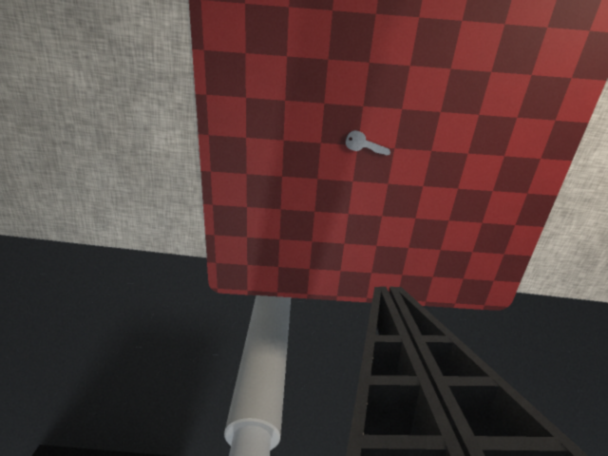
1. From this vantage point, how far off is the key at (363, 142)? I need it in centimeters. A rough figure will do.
34 cm
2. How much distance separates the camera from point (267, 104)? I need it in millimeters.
326 mm
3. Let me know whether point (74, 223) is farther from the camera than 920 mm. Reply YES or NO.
NO
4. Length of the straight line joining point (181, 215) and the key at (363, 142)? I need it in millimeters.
220 mm
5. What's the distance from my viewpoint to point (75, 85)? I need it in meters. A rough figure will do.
0.32 m
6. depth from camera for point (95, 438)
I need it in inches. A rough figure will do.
79 in
